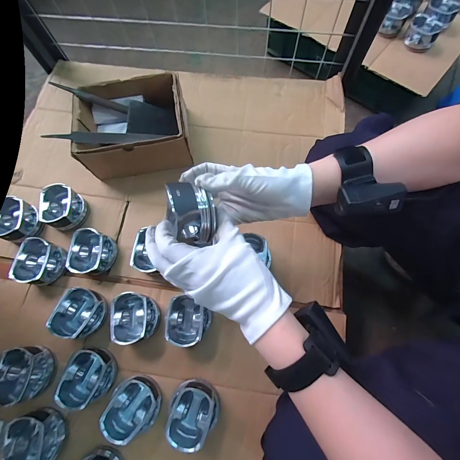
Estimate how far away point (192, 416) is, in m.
0.354
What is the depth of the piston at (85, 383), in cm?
39.6
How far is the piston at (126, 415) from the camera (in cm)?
38.1
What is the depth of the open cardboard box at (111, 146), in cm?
50.0
